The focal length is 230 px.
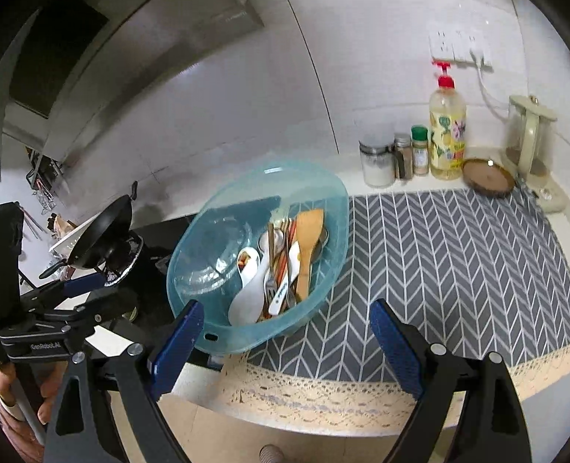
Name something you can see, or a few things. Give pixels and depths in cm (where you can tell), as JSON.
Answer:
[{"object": "spatula", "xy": [307, 240], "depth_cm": 36.9}, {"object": "spoons", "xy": [250, 295], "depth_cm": 33.7}, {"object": "basin", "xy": [333, 225]}]

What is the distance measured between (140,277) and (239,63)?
59.8 centimetres

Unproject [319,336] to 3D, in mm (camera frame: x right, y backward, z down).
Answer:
(47, -284, 143)

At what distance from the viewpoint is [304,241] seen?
37.0 centimetres

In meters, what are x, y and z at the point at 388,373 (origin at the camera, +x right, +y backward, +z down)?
(0.125, -0.214, 0.170)

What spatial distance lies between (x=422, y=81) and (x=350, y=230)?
382mm

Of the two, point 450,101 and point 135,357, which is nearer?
point 135,357

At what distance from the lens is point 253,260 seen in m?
0.397

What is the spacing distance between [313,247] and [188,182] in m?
0.507

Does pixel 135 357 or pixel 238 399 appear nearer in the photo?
pixel 135 357

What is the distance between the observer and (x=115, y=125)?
53.0 cm

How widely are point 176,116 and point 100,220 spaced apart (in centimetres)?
48.8

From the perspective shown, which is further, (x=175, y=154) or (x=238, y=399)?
(x=175, y=154)

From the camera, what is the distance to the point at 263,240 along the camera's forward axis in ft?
1.326

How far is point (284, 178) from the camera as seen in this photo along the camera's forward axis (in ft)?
1.407

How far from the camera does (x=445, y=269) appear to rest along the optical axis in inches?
11.01

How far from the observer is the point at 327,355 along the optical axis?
0.260 metres

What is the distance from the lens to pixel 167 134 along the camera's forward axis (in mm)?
554
